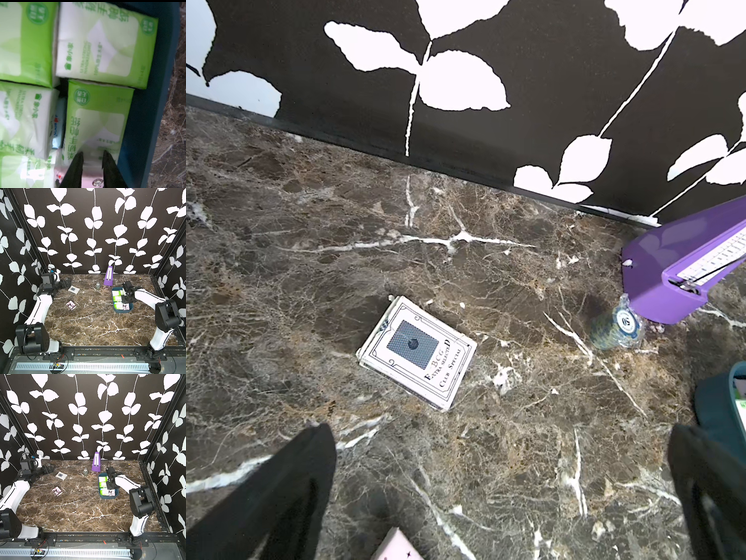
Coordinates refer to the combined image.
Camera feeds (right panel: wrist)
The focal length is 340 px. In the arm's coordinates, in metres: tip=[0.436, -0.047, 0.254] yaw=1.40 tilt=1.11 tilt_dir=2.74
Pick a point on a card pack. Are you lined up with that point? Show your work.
Card pack: pixel (416, 350)
Where the gripper would land if it went straight down: (389, 476)
Offset right in the picture ≈ 0.004 m
Offset up in the picture ≈ 0.092 m
Picture right, in the arm's axes = (cos(yaw), sin(yaw)) = (cos(1.40), sin(1.40)) = (0.170, 0.985)
Picture up, in the arm's axes = (-sin(yaw), cos(yaw)) = (-0.985, 0.170)
Move = offset right × picture right + offset up × picture up = 0.004 × (0.170, 0.985) + 0.092 × (-0.985, 0.170) = (-0.090, 0.020) m
New position = tip + move = (0.436, -0.047) + (-0.090, 0.020) = (0.346, -0.027) m
Distance to move = √((-0.090)² + 0.020²) = 0.092 m
Lined up (within 0.02 m)? 0.092 ≥ 0.02, so no
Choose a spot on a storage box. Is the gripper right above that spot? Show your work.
Storage box: pixel (715, 402)
Where the gripper would land if it went straight down: (389, 476)
Offset right in the picture ≈ 0.366 m
Offset up in the picture ≈ 0.073 m
Picture right, in the arm's axes = (cos(yaw), sin(yaw)) = (cos(1.40), sin(1.40)) = (0.170, 0.985)
Picture up, in the arm's axes = (-sin(yaw), cos(yaw)) = (-0.985, 0.170)
Move = offset right × picture right + offset up × picture up = 0.366 × (0.170, 0.985) + 0.073 × (-0.985, 0.170) = (-0.010, 0.373) m
New position = tip + move = (0.436, -0.047) + (-0.010, 0.373) = (0.426, 0.326) m
Distance to move = √((-0.010)² + 0.373²) = 0.373 m
Lined up (within 0.02 m)? 0.373 ≥ 0.02, so no
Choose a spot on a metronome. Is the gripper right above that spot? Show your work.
Metronome: pixel (706, 263)
Where the gripper would land if it went straight down: (389, 476)
Offset right in the picture ≈ 0.328 m
Offset up in the picture ≈ 0.210 m
Picture right, in the arm's axes = (cos(yaw), sin(yaw)) = (cos(1.40), sin(1.40)) = (0.170, 0.985)
Picture up, in the arm's axes = (-sin(yaw), cos(yaw)) = (-0.985, 0.170)
Move = offset right × picture right + offset up × picture up = 0.328 × (0.170, 0.985) + 0.210 × (-0.985, 0.170) = (-0.151, 0.359) m
New position = tip + move = (0.436, -0.047) + (-0.151, 0.359) = (0.285, 0.312) m
Distance to move = √((-0.151)² + 0.359²) = 0.389 m
Lined up (within 0.02 m)? 0.389 ≥ 0.02, so no
